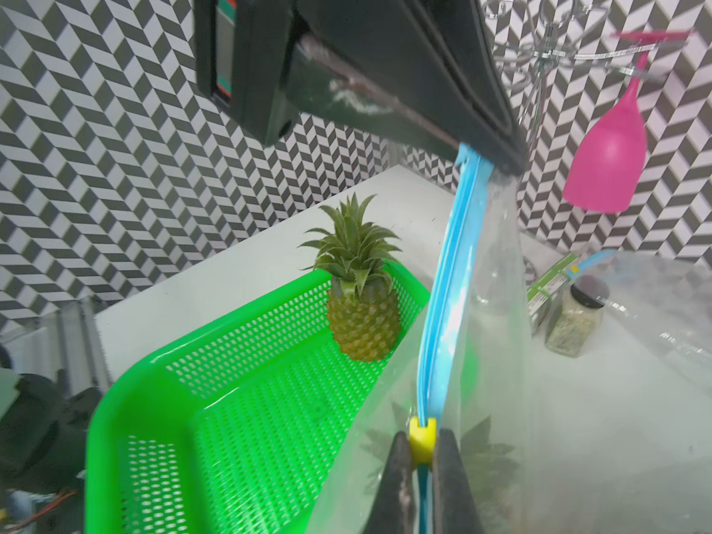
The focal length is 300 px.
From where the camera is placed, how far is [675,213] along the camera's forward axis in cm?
36.9

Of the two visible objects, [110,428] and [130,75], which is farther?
[130,75]

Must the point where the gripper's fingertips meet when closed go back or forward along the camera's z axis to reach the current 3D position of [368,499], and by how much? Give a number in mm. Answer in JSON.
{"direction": "forward", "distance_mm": 65}

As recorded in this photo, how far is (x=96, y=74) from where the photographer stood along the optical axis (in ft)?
1.619

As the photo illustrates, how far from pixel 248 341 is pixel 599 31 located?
60.6cm

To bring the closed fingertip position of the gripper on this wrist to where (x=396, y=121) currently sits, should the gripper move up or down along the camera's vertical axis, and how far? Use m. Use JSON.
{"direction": "up", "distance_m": 0.095}

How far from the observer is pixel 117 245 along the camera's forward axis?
60.7 centimetres

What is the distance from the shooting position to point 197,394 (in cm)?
41.9

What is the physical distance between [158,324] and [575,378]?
65.8 cm

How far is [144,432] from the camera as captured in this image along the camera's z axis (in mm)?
370

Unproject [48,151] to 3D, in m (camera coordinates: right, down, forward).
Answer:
(-0.436, -0.154, 0.509)

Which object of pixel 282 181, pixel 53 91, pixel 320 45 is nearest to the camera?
pixel 320 45

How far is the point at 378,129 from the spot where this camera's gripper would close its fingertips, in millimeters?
95

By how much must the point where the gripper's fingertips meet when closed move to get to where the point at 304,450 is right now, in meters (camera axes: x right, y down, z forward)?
(-0.079, 0.155, 0.279)

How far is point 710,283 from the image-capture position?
0.352 metres

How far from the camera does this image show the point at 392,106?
8.8cm

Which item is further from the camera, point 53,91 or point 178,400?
point 53,91

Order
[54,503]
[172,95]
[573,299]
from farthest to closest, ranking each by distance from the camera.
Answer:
[172,95]
[54,503]
[573,299]

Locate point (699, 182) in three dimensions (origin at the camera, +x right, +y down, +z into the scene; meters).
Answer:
(0.453, -0.105, 0.334)

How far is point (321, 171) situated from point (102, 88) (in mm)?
385

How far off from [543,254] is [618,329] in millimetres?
184

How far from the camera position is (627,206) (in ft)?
1.086

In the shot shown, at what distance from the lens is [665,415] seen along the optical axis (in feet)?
1.031

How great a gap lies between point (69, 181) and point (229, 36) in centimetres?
60.2

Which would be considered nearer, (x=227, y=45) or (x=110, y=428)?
(x=227, y=45)

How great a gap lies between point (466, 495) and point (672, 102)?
52.2cm

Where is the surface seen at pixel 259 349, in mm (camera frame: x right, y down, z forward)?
(-130, 109, 437)
